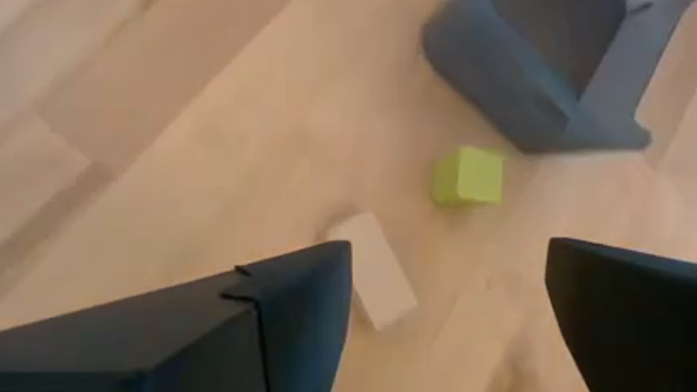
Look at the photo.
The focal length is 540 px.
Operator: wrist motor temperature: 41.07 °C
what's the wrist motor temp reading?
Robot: 41.07 °C
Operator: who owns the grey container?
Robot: Can't tell from a photo.
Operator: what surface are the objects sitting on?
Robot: Light wood or wood-look surface
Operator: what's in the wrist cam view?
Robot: Two dark gripper fingers over a wooden surface with a pale rectangular block, a yellow-green cube and part of a grey-blue open container.
Operator: How far is the grey tray located at (566, 27) from the spot at pixel (369, 269)? Give it in m. Roughly is fine. Tell me briefly.
Robot: They're about 0.24 metres apart.
Operator: Compute the depth of the green cube located at (470, 178) in camera coordinates. Give it in m. Roughly is fine. Tell me briefly.
Robot: The depth is 0.30 metres.
